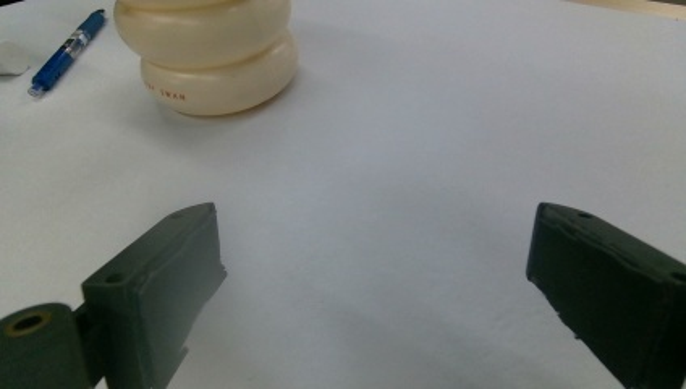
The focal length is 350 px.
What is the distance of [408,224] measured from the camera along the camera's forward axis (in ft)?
0.523

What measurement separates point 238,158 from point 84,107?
0.133 metres

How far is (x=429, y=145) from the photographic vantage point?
0.640 feet

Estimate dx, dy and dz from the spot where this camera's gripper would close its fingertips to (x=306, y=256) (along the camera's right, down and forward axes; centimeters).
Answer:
(-2.4, 2.0, 3.8)

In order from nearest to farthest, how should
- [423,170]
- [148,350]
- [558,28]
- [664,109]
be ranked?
1. [148,350]
2. [423,170]
3. [664,109]
4. [558,28]

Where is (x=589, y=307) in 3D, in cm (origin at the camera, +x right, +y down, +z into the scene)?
(5.2, 2.4, 7.4)

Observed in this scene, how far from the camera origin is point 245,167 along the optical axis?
19.1 centimetres

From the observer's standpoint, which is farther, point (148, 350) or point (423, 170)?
point (423, 170)

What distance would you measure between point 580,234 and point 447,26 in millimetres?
269

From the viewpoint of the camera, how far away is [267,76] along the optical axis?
0.213m

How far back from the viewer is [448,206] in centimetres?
16.5

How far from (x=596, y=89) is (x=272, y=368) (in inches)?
9.70

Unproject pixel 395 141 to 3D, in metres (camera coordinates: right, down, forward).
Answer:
(0.030, -0.029, 0.199)

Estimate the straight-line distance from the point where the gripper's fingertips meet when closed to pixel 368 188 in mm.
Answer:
64

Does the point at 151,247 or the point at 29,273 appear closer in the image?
the point at 151,247

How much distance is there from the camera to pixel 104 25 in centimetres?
33.7

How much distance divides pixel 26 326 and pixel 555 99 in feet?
0.840

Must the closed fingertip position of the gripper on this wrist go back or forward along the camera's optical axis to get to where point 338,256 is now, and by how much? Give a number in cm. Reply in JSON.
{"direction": "forward", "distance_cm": 3.7}

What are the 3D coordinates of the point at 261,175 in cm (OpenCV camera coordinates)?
(-4.3, -0.9, 18.5)

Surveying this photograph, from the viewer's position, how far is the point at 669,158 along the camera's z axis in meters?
0.178

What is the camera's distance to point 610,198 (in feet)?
0.535

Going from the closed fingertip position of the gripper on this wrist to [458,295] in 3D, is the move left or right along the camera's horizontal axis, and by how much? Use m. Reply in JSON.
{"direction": "right", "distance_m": 0.036}

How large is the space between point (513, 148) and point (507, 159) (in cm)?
1.1

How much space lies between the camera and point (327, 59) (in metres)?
0.268

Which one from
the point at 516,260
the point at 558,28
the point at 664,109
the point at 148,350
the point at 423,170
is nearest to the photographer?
the point at 148,350

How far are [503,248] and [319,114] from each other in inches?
5.18

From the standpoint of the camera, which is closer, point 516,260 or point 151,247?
point 151,247
